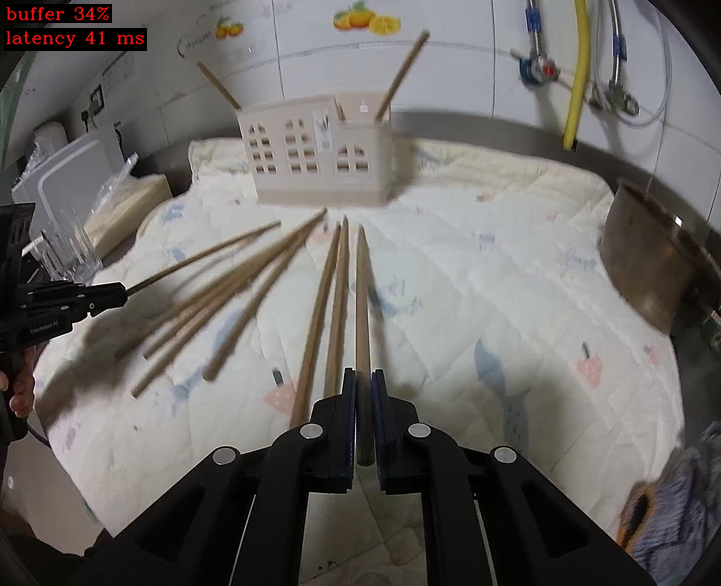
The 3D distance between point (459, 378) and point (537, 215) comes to 280 millimetres.
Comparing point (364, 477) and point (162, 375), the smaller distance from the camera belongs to point (364, 477).
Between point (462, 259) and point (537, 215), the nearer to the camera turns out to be point (462, 259).
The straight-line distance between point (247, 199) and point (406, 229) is 253 millimetres.
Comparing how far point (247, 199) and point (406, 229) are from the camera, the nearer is point (406, 229).
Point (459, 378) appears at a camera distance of 155 millimetres.
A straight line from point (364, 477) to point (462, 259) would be 198 millimetres long.
